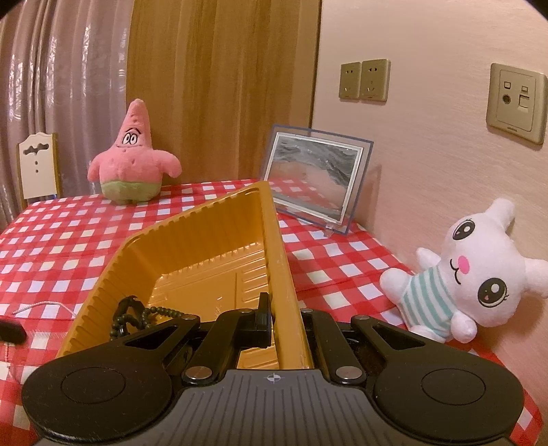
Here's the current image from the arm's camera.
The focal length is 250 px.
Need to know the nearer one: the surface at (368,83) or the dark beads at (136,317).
the dark beads at (136,317)
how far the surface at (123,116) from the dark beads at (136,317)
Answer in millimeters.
1407 millimeters
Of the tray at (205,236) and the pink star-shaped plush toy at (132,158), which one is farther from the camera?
the pink star-shaped plush toy
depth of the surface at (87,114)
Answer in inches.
41.1 inches
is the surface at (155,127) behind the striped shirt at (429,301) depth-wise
yes
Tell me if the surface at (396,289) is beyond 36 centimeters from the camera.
no
